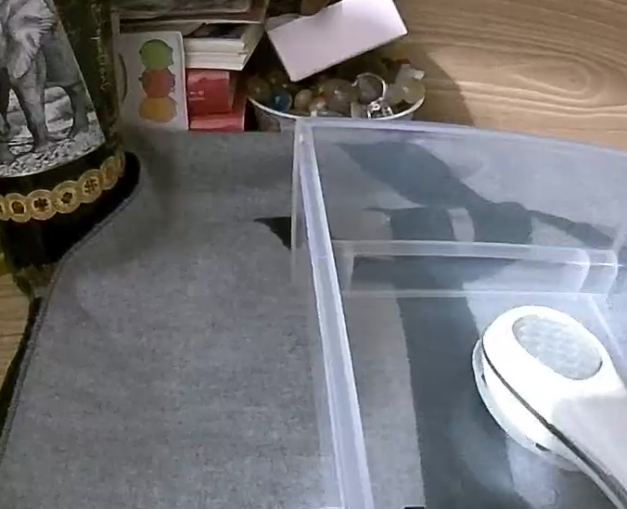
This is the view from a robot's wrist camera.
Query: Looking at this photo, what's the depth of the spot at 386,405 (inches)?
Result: The camera is 8 inches from the spot at 386,405.
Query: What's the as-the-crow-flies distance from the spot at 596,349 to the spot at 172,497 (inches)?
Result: roughly 6 inches
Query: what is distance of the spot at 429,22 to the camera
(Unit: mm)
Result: It's about 376 millimetres away.
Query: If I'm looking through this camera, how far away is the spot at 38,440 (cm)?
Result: I'd estimate 19 centimetres.
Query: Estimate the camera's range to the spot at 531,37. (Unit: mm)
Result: 379 millimetres from the camera.
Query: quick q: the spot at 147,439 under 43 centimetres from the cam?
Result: yes
